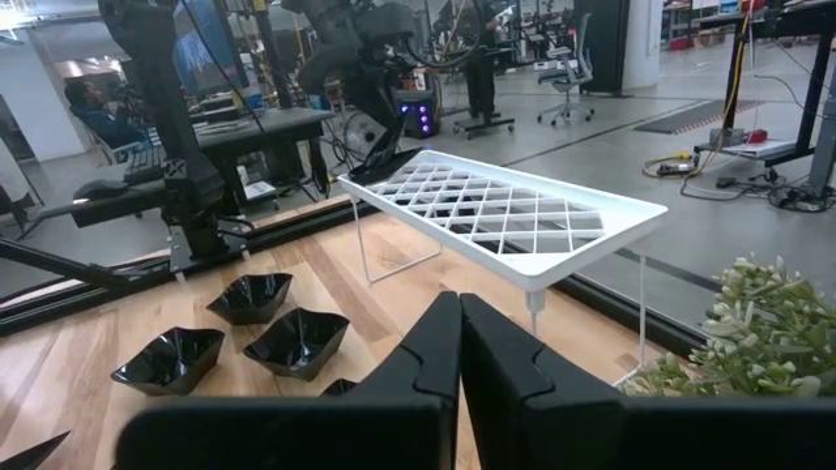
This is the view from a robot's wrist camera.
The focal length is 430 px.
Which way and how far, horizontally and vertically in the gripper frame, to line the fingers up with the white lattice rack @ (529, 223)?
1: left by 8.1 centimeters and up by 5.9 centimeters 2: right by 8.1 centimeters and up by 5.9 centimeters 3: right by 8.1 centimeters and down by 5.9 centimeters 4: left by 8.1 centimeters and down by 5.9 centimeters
3
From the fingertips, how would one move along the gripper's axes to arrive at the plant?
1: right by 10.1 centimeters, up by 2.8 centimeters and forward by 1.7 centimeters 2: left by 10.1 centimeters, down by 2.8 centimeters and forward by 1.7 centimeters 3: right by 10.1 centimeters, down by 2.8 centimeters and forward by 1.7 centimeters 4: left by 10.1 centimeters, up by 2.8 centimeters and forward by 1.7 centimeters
3
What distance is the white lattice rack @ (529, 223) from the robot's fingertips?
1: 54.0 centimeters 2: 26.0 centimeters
2
